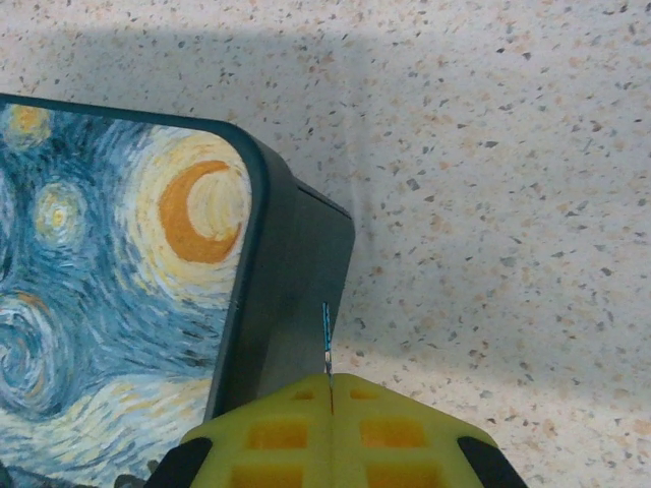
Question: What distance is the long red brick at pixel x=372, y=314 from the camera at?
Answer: no long red brick visible

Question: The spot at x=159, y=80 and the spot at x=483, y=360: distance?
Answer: roughly 175 mm

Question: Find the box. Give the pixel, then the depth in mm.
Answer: x=122, y=254, 81 mm

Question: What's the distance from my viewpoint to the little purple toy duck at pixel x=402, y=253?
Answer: little purple toy duck not found

